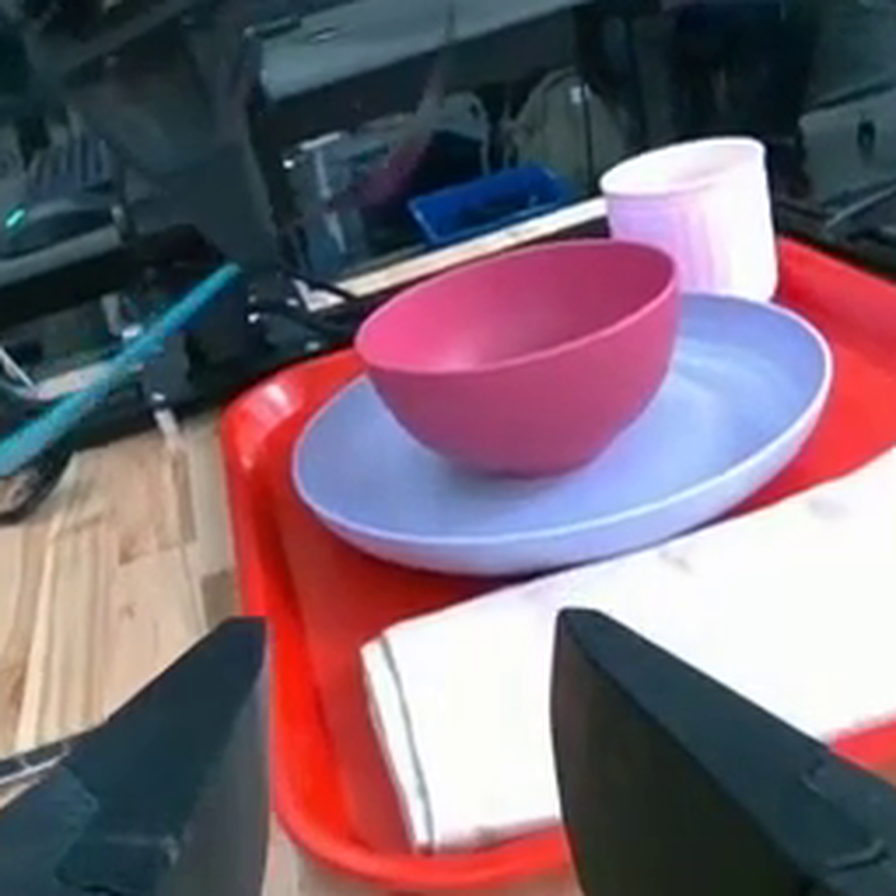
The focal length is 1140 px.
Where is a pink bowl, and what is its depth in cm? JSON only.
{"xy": [505, 316], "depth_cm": 58.1}
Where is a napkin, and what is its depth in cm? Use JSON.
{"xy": [887, 596], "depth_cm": 38.3}
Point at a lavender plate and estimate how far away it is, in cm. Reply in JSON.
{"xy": [747, 393], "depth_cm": 52.5}
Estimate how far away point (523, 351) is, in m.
0.577
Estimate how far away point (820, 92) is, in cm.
348.5
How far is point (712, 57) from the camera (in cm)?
328.5
